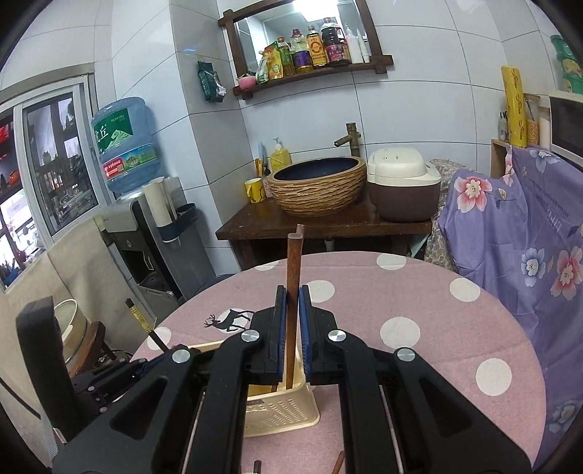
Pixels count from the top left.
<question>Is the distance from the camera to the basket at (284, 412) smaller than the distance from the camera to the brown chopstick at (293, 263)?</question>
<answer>no</answer>
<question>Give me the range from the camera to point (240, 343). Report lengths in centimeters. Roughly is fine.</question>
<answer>Around 7 cm.</answer>
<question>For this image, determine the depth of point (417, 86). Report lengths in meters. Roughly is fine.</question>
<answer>Looks like 0.73 m.</answer>
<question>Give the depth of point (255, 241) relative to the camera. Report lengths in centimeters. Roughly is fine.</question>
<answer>Point (255, 241) sits about 90 cm away.</answer>
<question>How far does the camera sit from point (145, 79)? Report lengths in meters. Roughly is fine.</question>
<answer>0.65 m or so.</answer>
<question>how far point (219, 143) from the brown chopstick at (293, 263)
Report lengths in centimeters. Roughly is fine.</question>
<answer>About 94 cm.</answer>
